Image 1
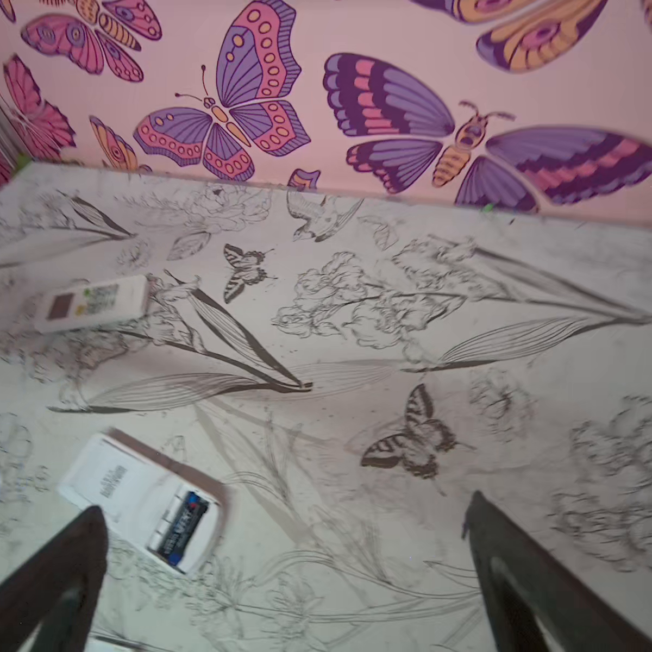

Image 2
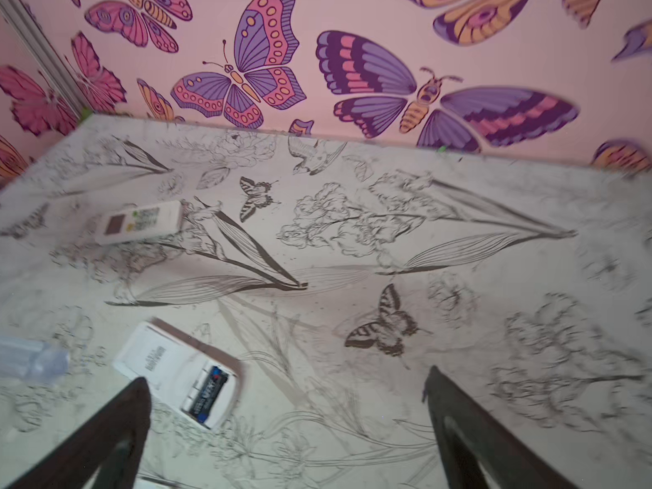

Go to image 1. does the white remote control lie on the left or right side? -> Left
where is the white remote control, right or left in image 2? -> Left
